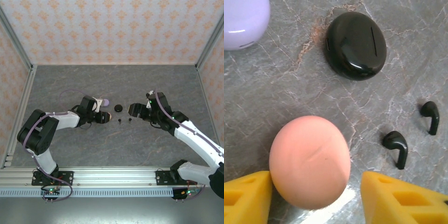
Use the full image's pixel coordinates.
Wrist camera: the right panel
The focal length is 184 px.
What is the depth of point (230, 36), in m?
0.089
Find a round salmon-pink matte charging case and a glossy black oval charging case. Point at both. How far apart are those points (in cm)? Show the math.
Round salmon-pink matte charging case: pixel (309, 161), depth: about 9.3 cm
Glossy black oval charging case: pixel (356, 45), depth: about 12.2 cm
Gap in the image plane: about 7.6 cm
Depth gap = 12.2 - 9.3 = 2.9 cm
Total distance = sqrt(gap in the image plane^2 + depth gap^2) = sqrt(7.6^2 + 2.9^2) = 8.1 cm
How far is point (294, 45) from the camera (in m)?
0.123
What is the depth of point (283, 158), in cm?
8.9
